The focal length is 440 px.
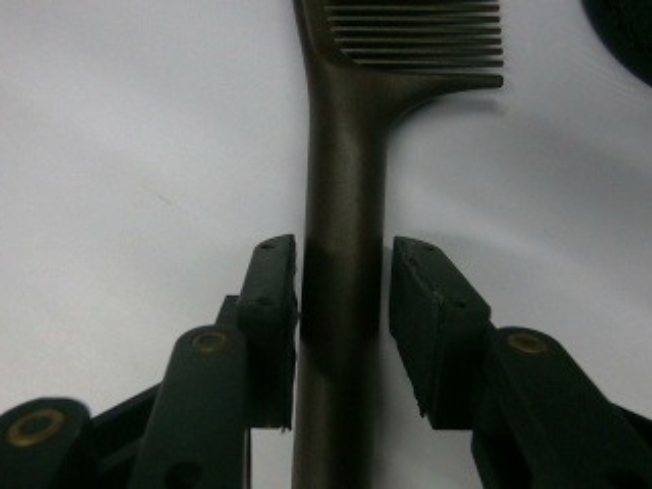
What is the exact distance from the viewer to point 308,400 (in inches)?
3.35

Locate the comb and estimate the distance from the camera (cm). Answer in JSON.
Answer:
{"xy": [343, 192], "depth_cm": 8.4}

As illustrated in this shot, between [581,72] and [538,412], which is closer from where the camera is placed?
[538,412]

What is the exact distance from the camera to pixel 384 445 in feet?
0.379

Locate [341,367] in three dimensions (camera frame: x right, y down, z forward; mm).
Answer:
(3, 23, 84)

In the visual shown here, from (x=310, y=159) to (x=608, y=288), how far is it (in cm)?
7.8

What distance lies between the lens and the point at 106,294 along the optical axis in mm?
124

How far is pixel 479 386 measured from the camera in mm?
68

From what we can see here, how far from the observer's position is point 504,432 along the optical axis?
6.3 centimetres

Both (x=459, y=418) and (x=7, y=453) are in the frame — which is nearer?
(x=7, y=453)

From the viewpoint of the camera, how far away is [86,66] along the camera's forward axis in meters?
0.123

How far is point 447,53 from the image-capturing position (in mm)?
90

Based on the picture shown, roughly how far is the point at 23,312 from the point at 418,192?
0.392 ft

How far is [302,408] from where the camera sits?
0.281 feet

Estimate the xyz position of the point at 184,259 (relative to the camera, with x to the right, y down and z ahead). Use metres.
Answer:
(-0.039, 0.004, 0.121)

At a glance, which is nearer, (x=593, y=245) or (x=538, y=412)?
(x=538, y=412)
